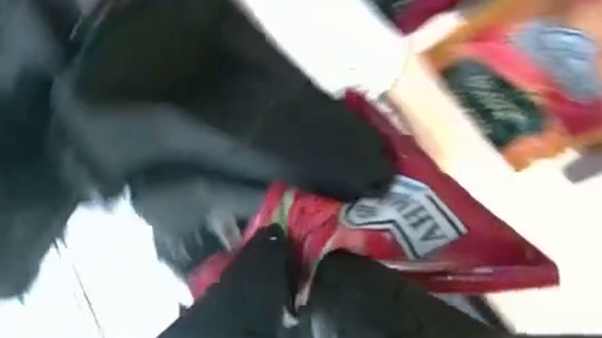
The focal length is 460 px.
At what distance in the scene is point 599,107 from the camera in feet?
0.55

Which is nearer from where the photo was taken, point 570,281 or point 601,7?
point 601,7

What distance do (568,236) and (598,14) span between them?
0.725ft

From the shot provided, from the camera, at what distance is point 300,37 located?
0.56 m

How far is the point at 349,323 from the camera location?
2.84 inches

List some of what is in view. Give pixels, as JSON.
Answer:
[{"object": "red sachet", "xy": [317, 226]}]

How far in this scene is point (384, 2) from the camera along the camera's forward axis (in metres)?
0.20

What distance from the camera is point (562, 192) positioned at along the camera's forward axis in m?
0.31

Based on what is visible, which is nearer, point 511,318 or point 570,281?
point 570,281

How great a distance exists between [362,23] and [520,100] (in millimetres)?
240

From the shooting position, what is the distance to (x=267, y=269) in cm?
8.0

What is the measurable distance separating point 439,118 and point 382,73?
0.236 ft

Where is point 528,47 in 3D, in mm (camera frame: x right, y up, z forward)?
(83, 45, 178)

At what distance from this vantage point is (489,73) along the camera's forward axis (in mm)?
196

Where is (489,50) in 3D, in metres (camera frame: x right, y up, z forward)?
(0.074, 0.047, 0.191)

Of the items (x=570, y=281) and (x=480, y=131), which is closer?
(x=480, y=131)

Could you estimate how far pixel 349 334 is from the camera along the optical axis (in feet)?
0.24

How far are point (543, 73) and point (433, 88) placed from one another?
7.72 inches
